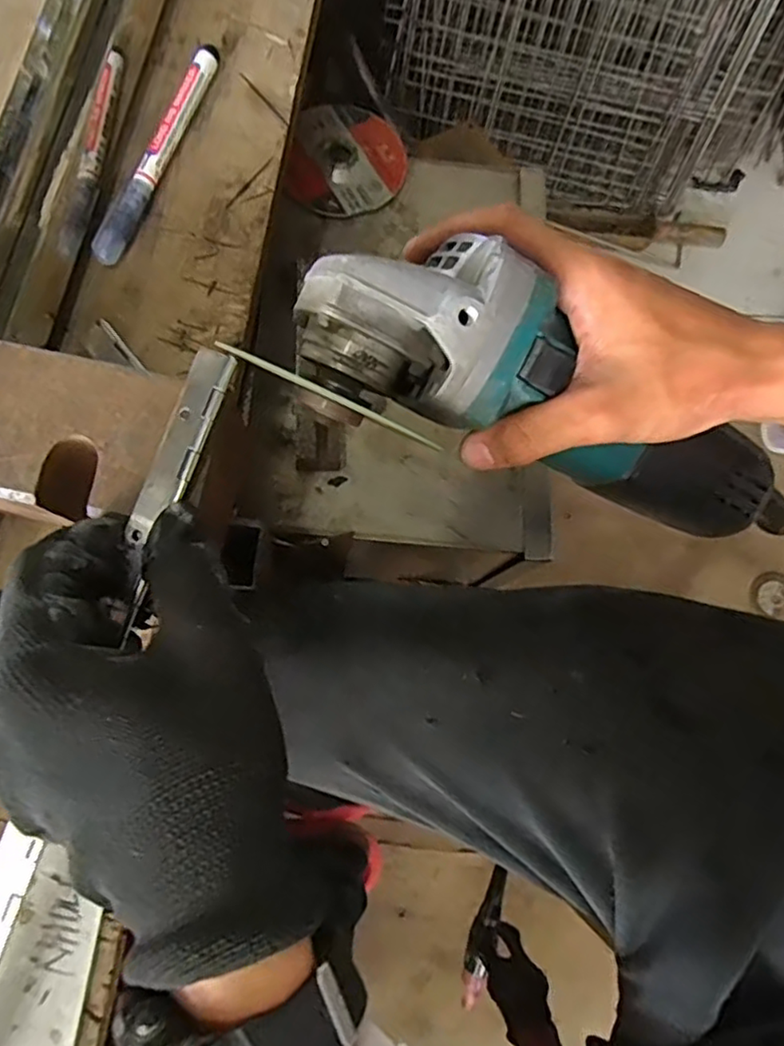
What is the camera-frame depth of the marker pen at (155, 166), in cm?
34.3
